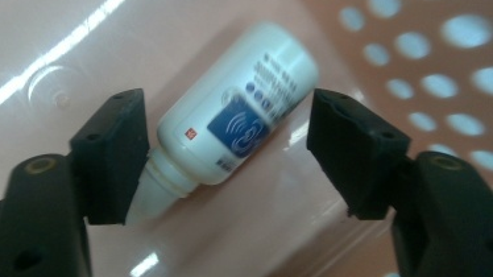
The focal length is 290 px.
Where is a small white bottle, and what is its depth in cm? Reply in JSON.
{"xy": [244, 111], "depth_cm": 9.4}
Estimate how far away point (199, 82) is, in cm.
10.0
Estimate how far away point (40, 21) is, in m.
0.105
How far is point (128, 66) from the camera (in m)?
0.110
